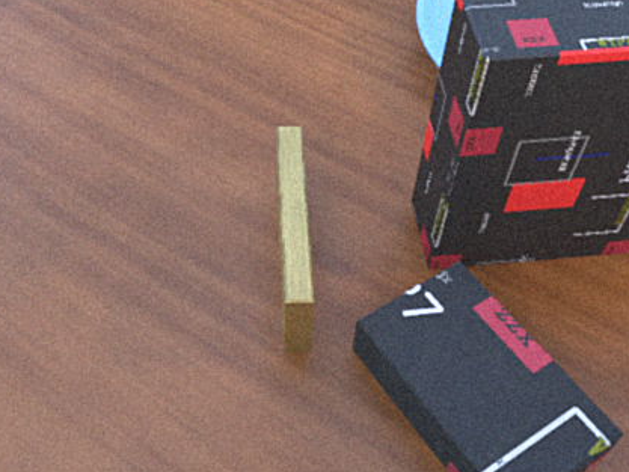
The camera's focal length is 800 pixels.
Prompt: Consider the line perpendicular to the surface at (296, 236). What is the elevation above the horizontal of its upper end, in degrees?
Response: About 90°

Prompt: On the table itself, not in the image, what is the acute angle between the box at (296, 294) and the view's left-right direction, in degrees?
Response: About 86°

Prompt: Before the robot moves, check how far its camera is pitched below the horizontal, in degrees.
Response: About 54°

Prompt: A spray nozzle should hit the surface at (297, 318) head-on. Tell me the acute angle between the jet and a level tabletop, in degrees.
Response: About 0°

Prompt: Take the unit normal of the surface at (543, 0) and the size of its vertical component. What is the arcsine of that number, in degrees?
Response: About 90°

